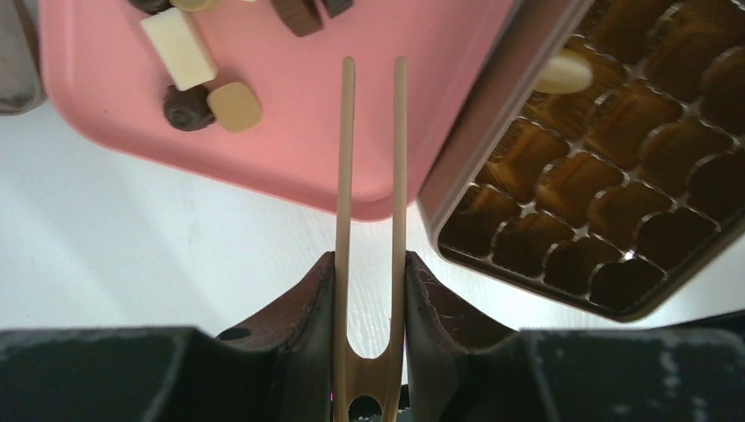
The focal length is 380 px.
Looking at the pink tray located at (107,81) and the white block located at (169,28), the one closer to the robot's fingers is the white block.
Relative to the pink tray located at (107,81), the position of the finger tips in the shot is lower.
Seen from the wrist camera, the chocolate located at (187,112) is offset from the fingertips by 10.2 cm left.
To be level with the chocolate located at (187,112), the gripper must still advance 9.5 cm.
